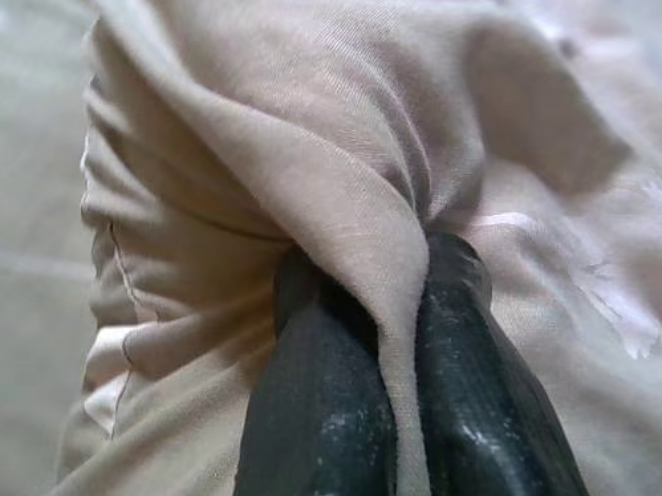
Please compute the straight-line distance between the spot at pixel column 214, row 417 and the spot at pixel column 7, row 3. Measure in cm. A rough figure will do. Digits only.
20

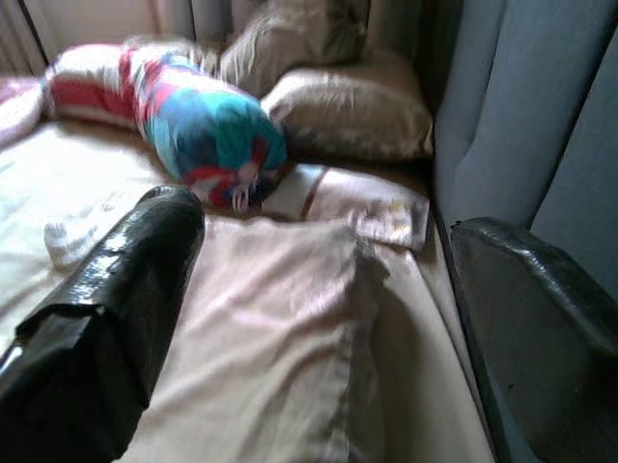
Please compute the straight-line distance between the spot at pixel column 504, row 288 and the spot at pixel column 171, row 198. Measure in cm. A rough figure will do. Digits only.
8

